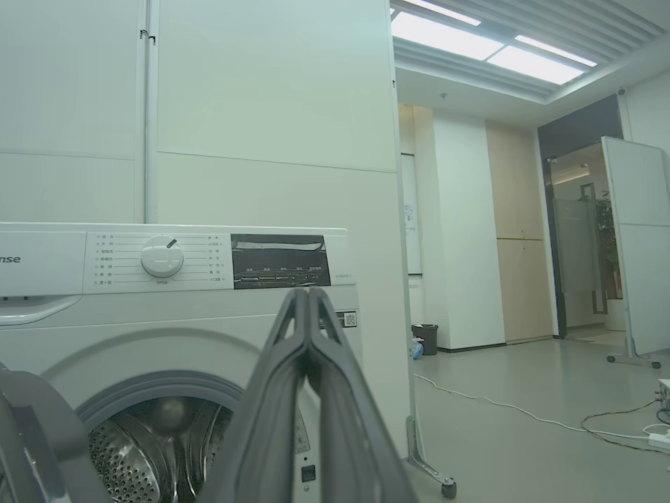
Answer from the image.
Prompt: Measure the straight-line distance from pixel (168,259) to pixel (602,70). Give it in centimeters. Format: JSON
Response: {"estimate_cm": 412.7}

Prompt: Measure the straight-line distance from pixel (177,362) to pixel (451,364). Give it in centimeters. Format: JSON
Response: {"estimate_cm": 284.6}

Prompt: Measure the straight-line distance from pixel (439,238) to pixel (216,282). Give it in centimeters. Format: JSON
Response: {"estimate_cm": 308.8}

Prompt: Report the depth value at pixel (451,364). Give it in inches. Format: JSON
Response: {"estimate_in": 114.3}

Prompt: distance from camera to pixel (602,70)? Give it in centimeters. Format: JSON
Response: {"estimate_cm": 317.3}

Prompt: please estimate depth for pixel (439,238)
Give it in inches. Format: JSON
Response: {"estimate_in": 130.2}

